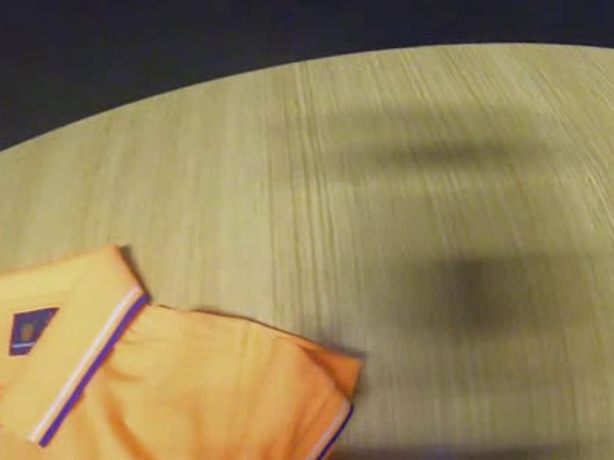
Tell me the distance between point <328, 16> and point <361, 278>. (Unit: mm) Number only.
191

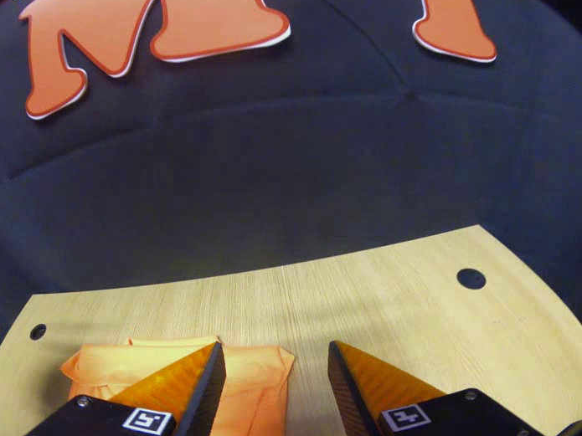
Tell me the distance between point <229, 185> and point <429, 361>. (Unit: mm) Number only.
360

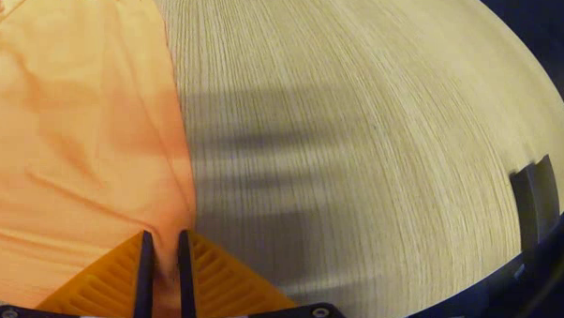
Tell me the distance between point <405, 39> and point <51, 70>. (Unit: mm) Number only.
326

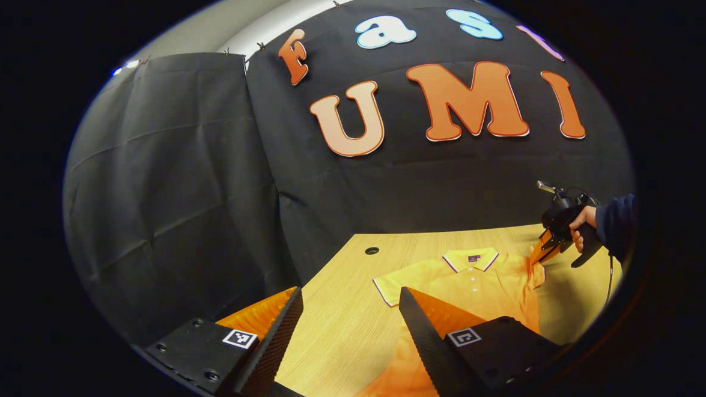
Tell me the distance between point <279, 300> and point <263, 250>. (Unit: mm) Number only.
788

